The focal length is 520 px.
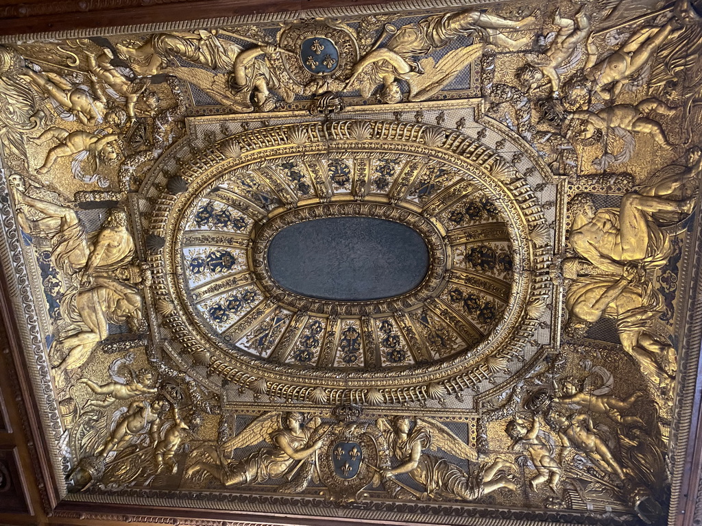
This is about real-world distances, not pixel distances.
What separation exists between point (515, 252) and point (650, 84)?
2.20 metres

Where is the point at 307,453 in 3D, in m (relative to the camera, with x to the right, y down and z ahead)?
(-0.59, 2.59, 7.02)

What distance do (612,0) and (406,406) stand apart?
17.0 ft

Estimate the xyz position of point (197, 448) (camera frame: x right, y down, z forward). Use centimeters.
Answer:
(-217, 262, 725)

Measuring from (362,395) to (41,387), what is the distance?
4.16 meters

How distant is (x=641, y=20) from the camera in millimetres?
4676

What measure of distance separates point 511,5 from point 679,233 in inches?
113

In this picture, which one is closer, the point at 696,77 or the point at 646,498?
the point at 696,77

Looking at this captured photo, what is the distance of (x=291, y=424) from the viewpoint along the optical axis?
7.06 m

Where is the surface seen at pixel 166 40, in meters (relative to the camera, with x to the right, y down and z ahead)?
(-1.84, -2.22, 5.15)

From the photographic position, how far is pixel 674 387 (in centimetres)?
575

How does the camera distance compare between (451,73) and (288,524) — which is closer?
(451,73)

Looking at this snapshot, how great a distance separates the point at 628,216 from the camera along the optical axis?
219 inches

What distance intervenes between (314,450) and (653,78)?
590cm

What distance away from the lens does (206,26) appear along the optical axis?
4883 mm

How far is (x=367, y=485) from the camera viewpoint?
6898 mm

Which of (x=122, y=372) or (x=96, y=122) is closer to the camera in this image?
(x=96, y=122)

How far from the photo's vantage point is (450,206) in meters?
6.63

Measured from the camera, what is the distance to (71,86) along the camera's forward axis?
566 cm

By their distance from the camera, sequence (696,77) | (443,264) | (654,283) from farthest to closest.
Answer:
1. (443,264)
2. (654,283)
3. (696,77)

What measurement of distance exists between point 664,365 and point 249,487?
5.41m

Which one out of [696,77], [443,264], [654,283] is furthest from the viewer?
[443,264]

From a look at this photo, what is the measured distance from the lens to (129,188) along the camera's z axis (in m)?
6.26
